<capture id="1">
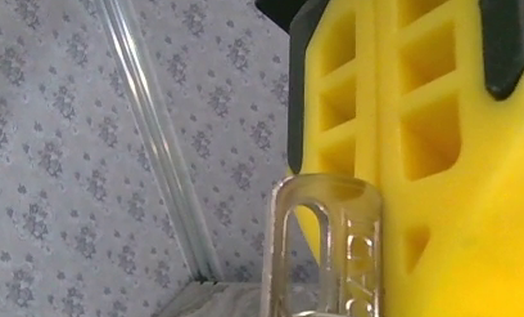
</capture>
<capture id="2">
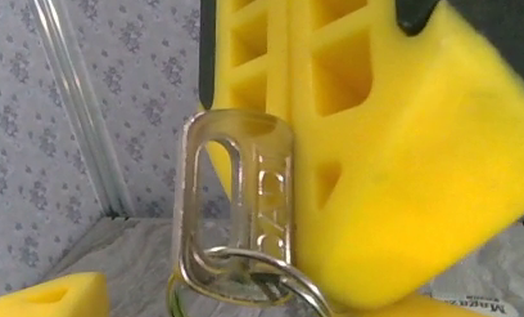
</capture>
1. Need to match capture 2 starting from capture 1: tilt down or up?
Down
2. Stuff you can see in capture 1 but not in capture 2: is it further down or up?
Up
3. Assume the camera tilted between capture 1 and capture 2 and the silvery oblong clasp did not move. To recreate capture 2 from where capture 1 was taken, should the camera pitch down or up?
Down
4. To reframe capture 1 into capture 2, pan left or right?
Right
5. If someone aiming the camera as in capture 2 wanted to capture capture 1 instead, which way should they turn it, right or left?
Left
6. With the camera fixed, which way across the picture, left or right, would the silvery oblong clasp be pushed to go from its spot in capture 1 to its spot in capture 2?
Left
